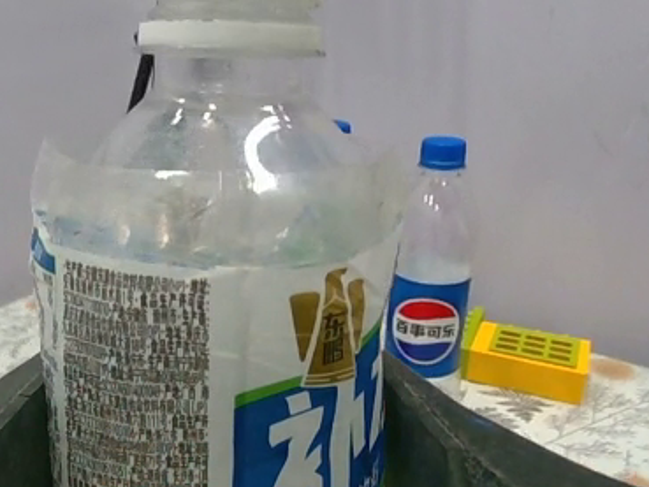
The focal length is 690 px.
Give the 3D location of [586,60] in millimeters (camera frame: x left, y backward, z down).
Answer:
(-242, -691, -170)

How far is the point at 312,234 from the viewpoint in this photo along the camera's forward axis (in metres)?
0.097

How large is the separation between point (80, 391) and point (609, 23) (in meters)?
0.683

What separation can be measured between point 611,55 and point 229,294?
26.48 inches

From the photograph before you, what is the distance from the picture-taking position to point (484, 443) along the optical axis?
0.095 meters

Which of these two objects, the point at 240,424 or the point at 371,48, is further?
the point at 371,48

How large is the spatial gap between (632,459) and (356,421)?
51.7 centimetres

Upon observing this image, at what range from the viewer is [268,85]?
107 mm

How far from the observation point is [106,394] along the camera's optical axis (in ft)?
0.316

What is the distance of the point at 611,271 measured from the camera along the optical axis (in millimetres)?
734

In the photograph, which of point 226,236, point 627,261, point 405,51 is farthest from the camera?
point 405,51

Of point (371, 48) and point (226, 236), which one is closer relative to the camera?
point (226, 236)

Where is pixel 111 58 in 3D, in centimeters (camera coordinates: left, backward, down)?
(26.6, -84.8, -23.2)

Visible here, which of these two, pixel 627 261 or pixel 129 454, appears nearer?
pixel 129 454

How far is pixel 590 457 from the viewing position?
0.549m

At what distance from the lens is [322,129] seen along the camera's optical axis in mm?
112

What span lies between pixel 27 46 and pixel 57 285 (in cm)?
73.5

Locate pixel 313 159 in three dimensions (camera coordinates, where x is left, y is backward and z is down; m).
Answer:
(0.002, -0.104, -0.012)

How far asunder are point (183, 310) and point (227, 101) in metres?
0.034

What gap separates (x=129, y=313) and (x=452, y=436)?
1.89 inches

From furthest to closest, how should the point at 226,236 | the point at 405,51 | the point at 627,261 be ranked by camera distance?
the point at 405,51 → the point at 627,261 → the point at 226,236

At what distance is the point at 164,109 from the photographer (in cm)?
10.6

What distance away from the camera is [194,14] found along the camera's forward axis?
0.102 metres
